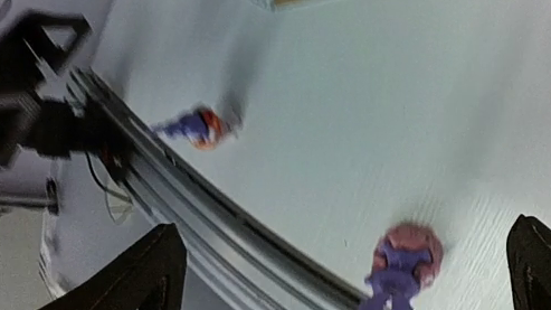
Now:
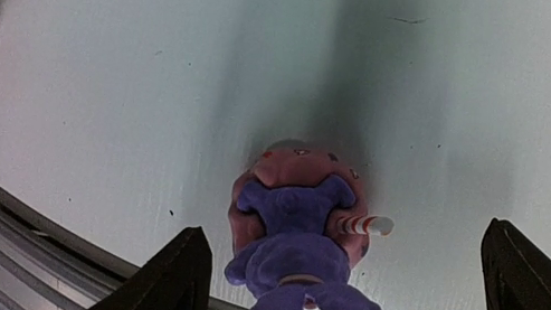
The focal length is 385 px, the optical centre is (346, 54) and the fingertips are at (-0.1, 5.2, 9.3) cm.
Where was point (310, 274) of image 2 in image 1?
[396, 289]
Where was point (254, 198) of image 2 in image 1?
[386, 250]
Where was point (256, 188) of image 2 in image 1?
[388, 246]
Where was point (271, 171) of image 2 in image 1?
[396, 239]
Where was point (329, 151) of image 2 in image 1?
[429, 232]
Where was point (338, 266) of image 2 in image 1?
[408, 289]
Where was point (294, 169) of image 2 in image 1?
[407, 241]
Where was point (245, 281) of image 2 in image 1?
[371, 284]
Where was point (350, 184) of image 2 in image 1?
[431, 253]
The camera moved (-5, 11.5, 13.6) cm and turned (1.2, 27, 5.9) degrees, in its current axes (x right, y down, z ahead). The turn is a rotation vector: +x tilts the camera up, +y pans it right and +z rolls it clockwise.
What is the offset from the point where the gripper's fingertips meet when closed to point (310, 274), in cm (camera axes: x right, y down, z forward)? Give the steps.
In image 1: (396, 289)
Lens distortion: too large to triangulate
Estimated depth: about 10.1 cm
Right of the camera: about -1.1 cm
Down from the camera: about 6.5 cm
From the fingertips = (right, down, depth) - fingertips = (-1.1, 6.5, 10.1) - (-0.1, 5.2, 9.3) = (-1.0, 1.3, 0.8) cm
Would the fingertips close on that exact spot? maybe
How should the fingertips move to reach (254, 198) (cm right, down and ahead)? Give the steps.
In image 1: (386, 250)
Lens distortion: too large to triangulate
Estimated depth: about 13.7 cm
Right of the camera: about -3.5 cm
Down from the camera: about 5.5 cm
From the fingertips = (right, down, depth) - fingertips = (-3.5, 5.5, 13.7) - (-0.1, 5.2, 9.3) = (-3.4, 0.3, 4.4) cm
Would the fingertips close on that exact spot? no
